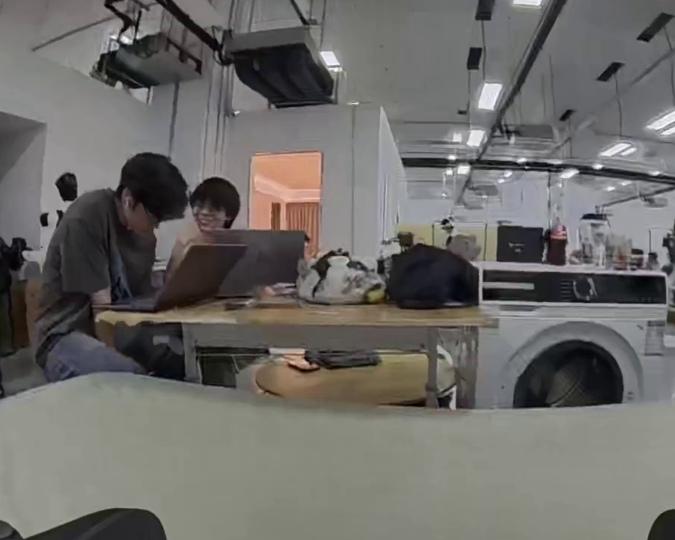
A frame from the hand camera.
pixel x=340, y=167 depth value: 6.04 m
farther item, pixel x=203, y=250 vs pixel x=423, y=7: pixel x=423, y=7
nearer of pixel x=43, y=207 and pixel x=162, y=105: pixel x=43, y=207
3D dist pixel x=340, y=167 to pixel x=423, y=7: 3.28 m
range to pixel x=643, y=45: 5.89 m
estimated depth of pixel x=379, y=128: 6.02 m
